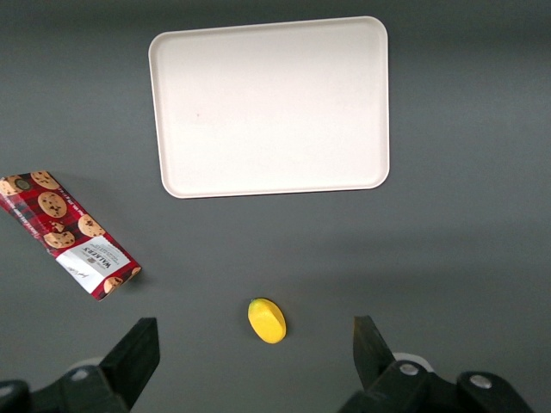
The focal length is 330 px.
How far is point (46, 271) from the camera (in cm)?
61.6
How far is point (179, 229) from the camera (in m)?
0.586
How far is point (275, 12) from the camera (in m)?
0.520
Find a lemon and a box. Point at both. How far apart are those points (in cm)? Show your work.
Lemon: pixel (268, 321), depth ≈ 55.7 cm
Box: pixel (65, 233), depth ≈ 53.6 cm
Offset across the image ≈ 35.9 cm
Depth offset = 55.7 − 53.6 = 2.1 cm
Straight-line distance = √(offset across the image² + depth offset²) = √(35.9² + 2.1²) = 36.0 cm
